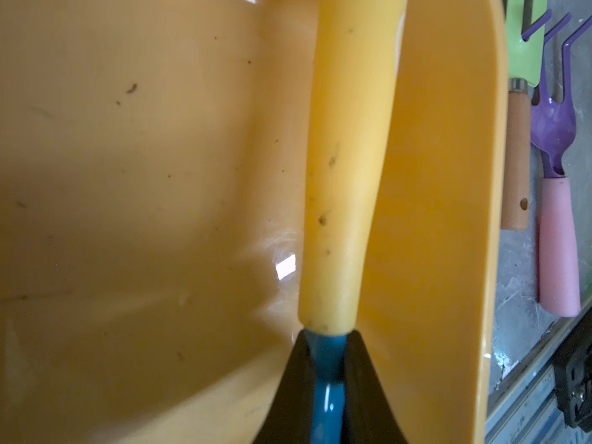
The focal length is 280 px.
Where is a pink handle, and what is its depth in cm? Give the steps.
Pixel: (558, 261)
Endpoints: (554, 178), (560, 316)
Apparent size = √((560 - 554)² + (316 - 178)²) = 138 px
Physical size ≈ 10.2 cm
Distance = focal length × physical size / apparent size = 280 × 10.2 / 138 = 20.7 cm
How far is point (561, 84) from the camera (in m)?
0.240
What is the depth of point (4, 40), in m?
0.077
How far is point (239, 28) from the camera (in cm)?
10.5
